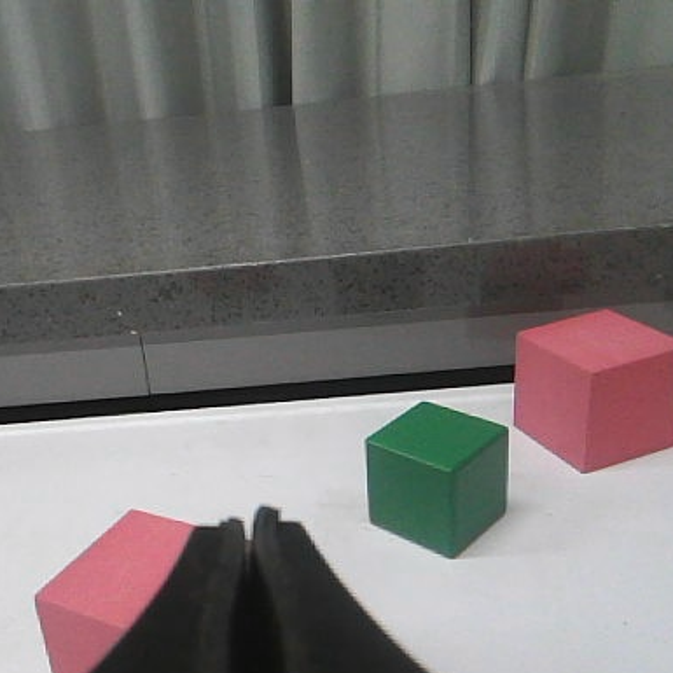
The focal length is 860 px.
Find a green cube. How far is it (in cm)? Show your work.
Pixel: (437, 464)
Edges: (367, 456), (505, 500)
Size in the image = √((505 - 367)² + (500 - 456)²) = 145 px
Real size ≈ 7.1 cm
Distance = focal length · real size / size in the image = 860 · 7.1 / 145 = 42.1 cm
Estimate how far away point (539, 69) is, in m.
1.058
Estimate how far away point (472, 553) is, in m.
0.404
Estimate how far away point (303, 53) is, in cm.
104.1
